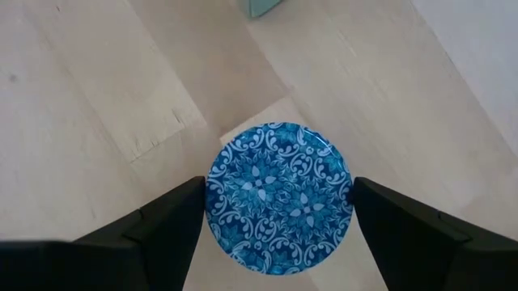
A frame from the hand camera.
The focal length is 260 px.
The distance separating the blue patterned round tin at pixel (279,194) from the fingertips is 0.7 cm.
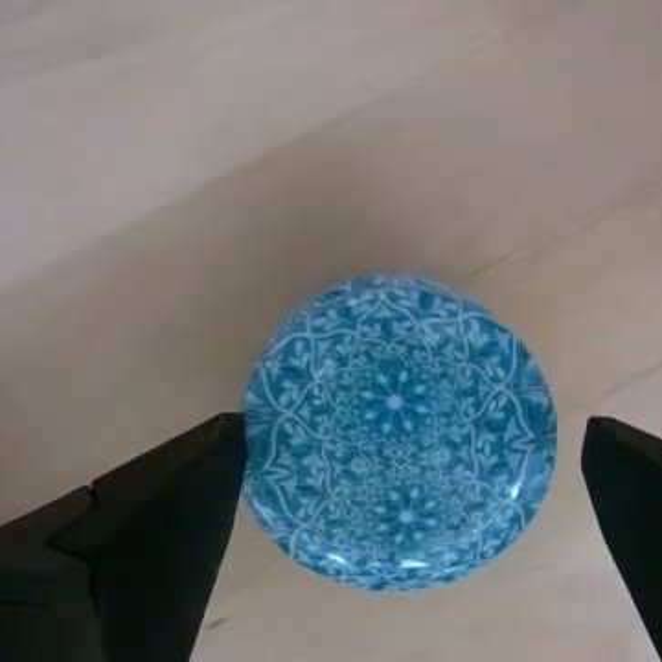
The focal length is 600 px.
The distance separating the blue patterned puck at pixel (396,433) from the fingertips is 0.5 cm.
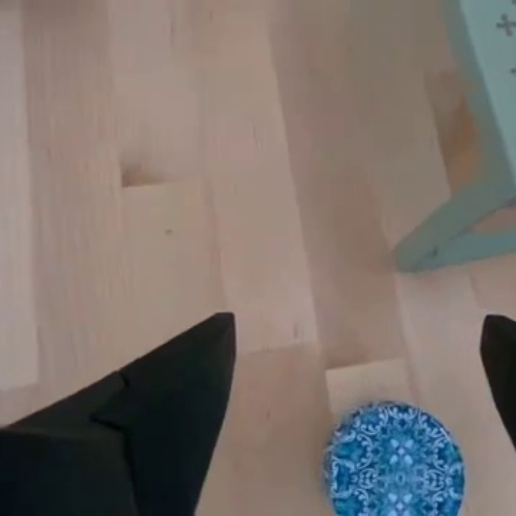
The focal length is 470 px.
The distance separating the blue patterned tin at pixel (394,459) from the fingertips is 11.8 cm.
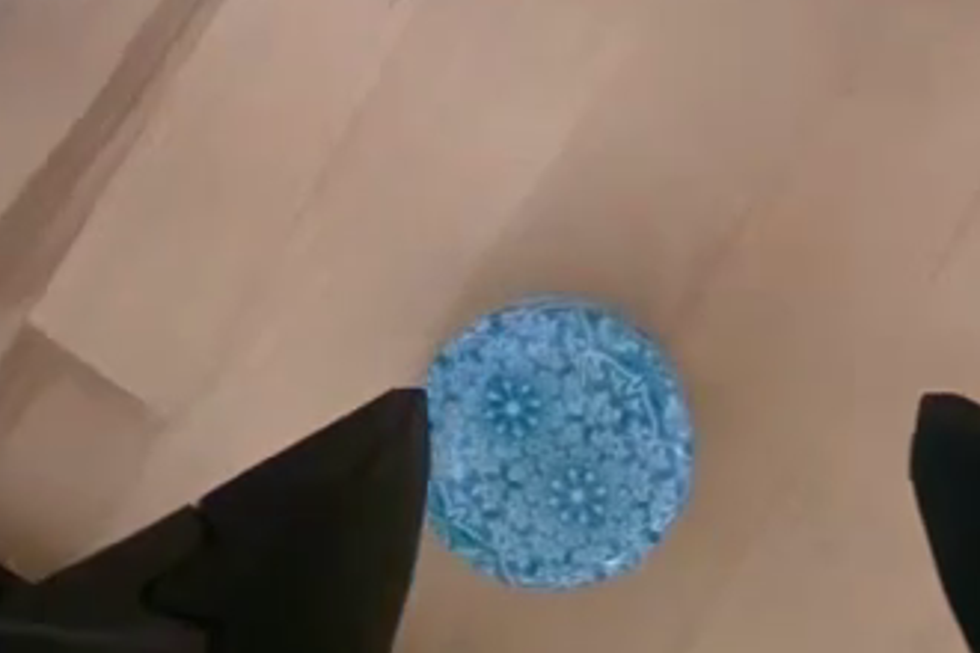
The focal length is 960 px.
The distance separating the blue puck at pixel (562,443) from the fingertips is 10.0 cm.
